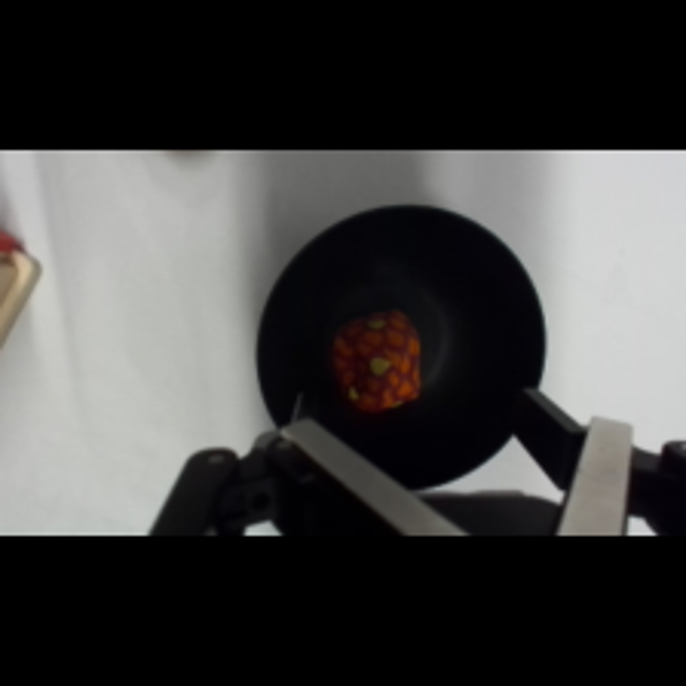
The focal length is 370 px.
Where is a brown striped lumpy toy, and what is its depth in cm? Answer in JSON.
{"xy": [378, 359], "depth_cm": 24.5}
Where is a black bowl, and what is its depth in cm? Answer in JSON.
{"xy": [476, 316], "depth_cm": 26.0}
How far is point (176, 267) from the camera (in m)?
0.257
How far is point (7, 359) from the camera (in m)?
0.258
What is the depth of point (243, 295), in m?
0.265
